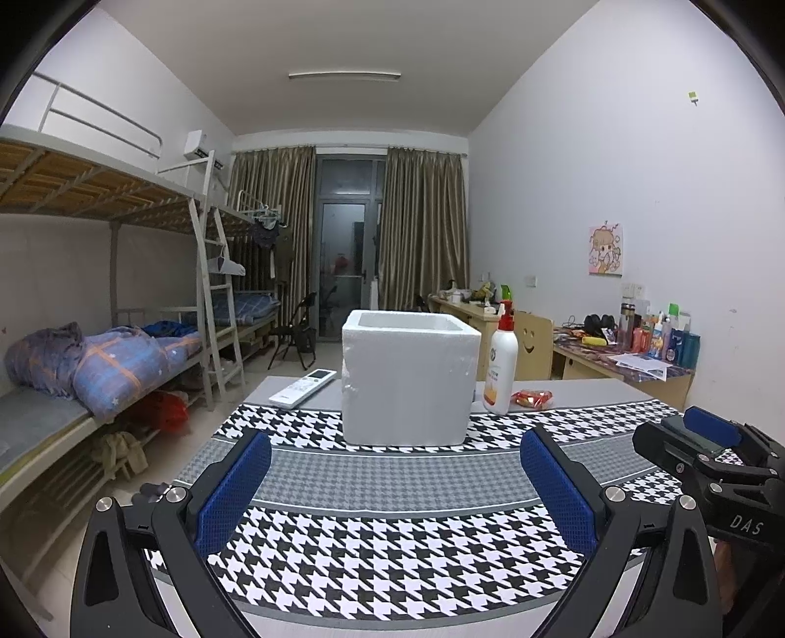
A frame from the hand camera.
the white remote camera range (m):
0.502
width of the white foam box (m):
0.172
